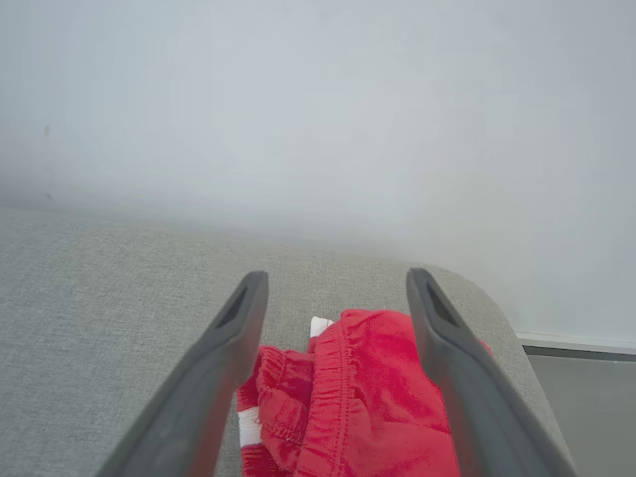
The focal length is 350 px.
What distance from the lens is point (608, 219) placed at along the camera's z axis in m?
0.44

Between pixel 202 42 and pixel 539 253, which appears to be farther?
pixel 539 253

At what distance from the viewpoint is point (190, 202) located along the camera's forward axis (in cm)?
44.6

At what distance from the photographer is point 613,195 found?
16.34 inches

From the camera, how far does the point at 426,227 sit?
0.46 m

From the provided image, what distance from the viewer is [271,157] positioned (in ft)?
1.33

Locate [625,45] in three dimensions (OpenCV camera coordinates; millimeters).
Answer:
(303, -193, 320)

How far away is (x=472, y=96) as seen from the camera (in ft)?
1.17

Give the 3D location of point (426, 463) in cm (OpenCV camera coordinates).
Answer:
(4.8, 10.1, 14.1)

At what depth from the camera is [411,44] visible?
33.4cm

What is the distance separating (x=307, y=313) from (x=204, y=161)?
233 millimetres

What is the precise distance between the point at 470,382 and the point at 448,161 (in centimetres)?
37.3

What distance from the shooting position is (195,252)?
318mm

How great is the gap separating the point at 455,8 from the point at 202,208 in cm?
34.3

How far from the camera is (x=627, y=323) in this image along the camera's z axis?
1.849 ft

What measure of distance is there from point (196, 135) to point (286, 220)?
13.9 cm

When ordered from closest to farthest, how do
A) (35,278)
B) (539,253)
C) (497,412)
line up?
(497,412) → (35,278) → (539,253)

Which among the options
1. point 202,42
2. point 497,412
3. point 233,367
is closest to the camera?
point 497,412

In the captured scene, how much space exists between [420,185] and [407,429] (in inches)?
12.61

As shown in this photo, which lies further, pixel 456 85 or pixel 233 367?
pixel 456 85

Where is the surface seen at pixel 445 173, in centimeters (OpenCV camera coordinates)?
(15.3, -7.8, 40.9)

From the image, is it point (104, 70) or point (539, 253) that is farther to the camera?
point (539, 253)

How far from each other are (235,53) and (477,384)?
0.36 m
